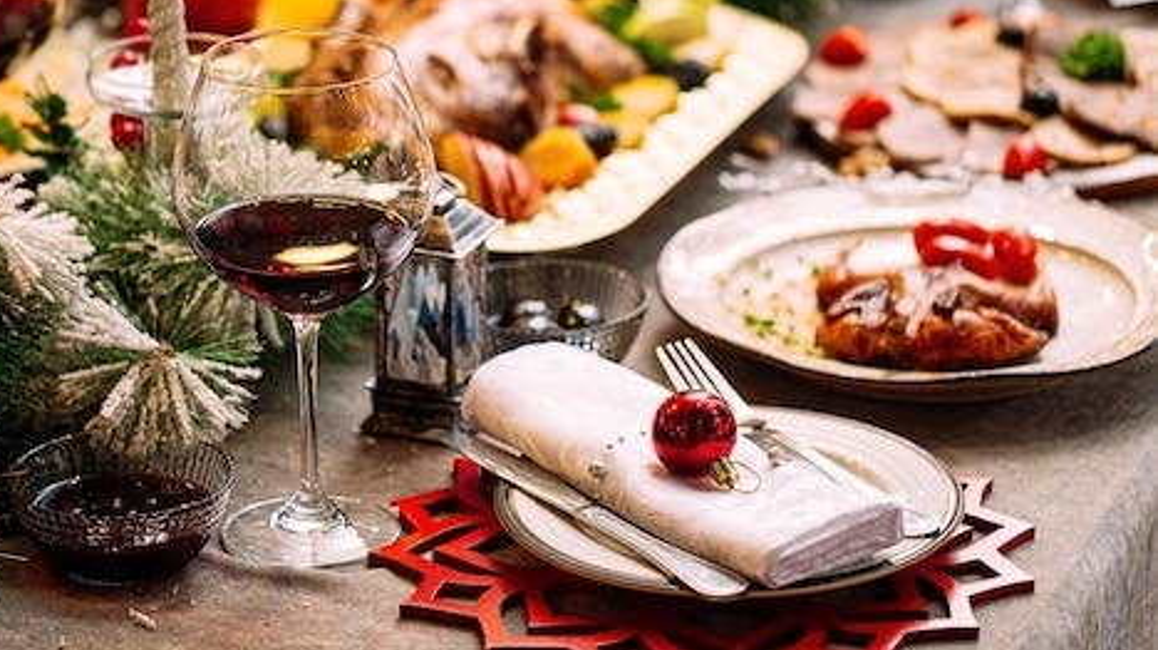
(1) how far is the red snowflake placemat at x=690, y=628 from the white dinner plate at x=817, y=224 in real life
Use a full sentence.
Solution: Measured point to point, the white dinner plate at x=817, y=224 and the red snowflake placemat at x=690, y=628 are 1.3 feet apart.
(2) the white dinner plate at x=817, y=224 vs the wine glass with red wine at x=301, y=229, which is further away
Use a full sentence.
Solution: Of the two, the white dinner plate at x=817, y=224 and the wine glass with red wine at x=301, y=229, the farther is the white dinner plate.
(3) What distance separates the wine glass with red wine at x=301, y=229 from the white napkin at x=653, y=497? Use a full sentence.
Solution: A string stretched from the wine glass with red wine at x=301, y=229 to the white napkin at x=653, y=497 would measure 0.6 feet.
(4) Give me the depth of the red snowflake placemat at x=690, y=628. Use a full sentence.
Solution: The red snowflake placemat at x=690, y=628 sits 4.5 feet from the camera.
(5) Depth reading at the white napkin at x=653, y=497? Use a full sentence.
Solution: From where the picture was taken, the white napkin at x=653, y=497 is about 4.6 feet away.
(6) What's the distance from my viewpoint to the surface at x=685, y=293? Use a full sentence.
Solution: The surface at x=685, y=293 appears at a camera distance of 5.4 feet.
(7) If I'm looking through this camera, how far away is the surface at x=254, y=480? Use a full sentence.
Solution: The distance from the camera to the surface at x=254, y=480 is 5.0 feet.
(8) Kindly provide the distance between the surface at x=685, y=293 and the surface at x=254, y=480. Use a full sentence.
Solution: Measured point to point, the surface at x=685, y=293 and the surface at x=254, y=480 are 0.8 feet apart.
